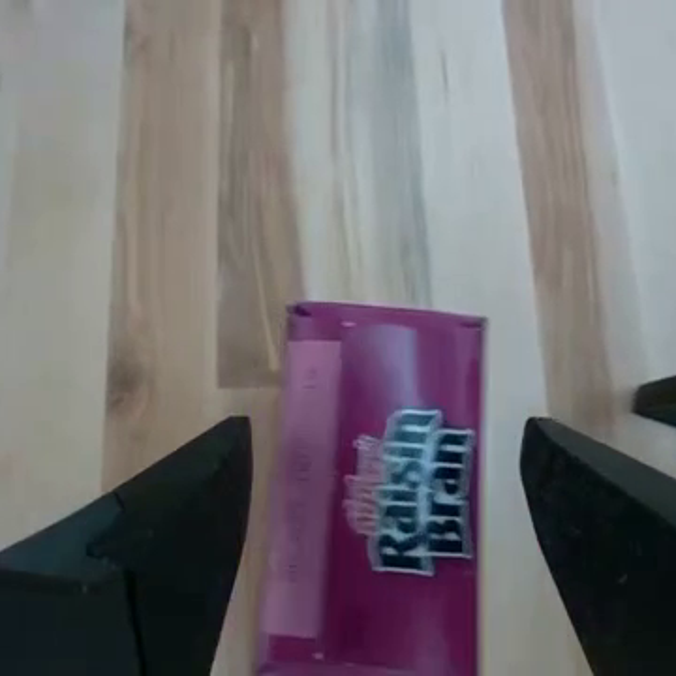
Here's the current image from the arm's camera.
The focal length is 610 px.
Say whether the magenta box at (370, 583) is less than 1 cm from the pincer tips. No
